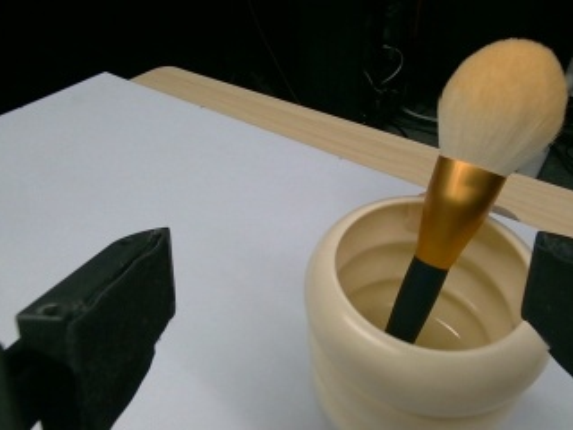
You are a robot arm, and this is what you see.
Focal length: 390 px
Which of the spot at pixel [181, 389] or the spot at pixel [231, 178] is the shorter distance from the camera?
spot at pixel [181, 389]

Give me the difference in range between the spot at pixel [231, 115] and the cream ringed cup located at [423, 357], the first being farther. Answer in meters. Leave out the unit.
0.365

Let me know whether the spot at pixel [222, 172] is farther from the camera than 0.2 m. Answer yes or no.
Yes.

Tell me the distance between the cream ringed cup located at [423, 357] and the spot at pixel [231, 178]. Answer in meters. Leave out the unit.
0.270

